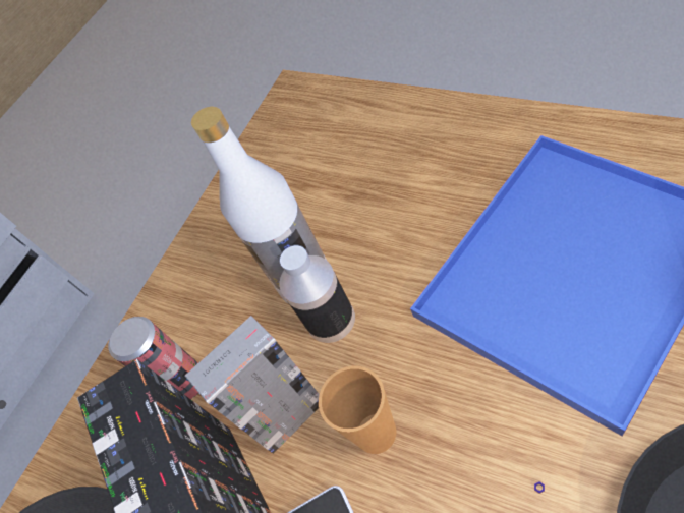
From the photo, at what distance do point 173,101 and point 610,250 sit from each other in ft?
7.401

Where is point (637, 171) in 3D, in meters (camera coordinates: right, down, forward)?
(0.374, -0.108, 0.755)

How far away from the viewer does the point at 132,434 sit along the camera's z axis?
0.527 meters

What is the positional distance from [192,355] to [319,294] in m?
0.226

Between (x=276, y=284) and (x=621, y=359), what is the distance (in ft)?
1.340

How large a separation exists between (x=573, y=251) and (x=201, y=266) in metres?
0.503

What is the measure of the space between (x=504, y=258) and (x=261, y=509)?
1.322 ft

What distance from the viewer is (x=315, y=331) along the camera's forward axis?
2.426 ft

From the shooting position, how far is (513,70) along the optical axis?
7.312 ft

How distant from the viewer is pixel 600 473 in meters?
0.601

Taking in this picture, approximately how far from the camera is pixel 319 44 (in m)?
2.597

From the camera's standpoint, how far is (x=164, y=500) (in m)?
0.488

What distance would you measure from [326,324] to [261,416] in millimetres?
135

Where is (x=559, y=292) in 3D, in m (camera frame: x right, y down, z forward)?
(0.258, 0.043, 0.714)

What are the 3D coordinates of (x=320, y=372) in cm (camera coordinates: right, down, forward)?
(-2.6, 13.9, 74.4)

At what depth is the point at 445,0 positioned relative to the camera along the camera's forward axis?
2548mm

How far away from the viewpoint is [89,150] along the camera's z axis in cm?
259.0

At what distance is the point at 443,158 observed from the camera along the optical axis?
2.873 feet
